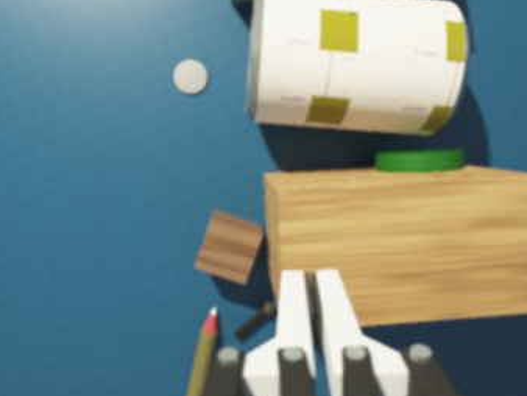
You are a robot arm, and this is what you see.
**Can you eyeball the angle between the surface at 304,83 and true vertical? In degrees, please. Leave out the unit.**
62

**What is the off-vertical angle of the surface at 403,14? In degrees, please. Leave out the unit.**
55

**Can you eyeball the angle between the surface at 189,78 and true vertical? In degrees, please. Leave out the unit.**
90

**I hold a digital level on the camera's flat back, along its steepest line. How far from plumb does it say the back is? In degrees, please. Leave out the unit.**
82

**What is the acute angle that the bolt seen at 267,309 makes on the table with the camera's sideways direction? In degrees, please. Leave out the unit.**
40

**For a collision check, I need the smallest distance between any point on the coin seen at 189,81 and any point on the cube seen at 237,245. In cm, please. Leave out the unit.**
7.5

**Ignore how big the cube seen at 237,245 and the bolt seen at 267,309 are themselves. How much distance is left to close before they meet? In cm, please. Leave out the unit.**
2.4

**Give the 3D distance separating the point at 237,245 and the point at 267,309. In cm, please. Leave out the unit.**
5.5

